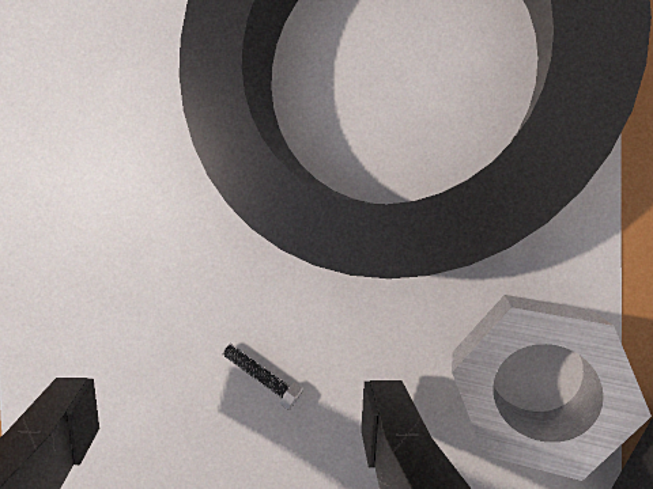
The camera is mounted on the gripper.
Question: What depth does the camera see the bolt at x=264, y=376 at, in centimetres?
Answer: ~16.4 cm

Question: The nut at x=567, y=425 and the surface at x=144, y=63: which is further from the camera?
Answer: The surface at x=144, y=63

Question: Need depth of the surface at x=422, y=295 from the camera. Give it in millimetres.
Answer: ~157 mm

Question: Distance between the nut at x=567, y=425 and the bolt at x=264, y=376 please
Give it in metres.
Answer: ~0.085 m

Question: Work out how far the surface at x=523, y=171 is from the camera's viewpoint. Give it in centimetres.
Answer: ~12.6 cm

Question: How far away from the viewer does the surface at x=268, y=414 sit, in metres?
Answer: ~0.171 m

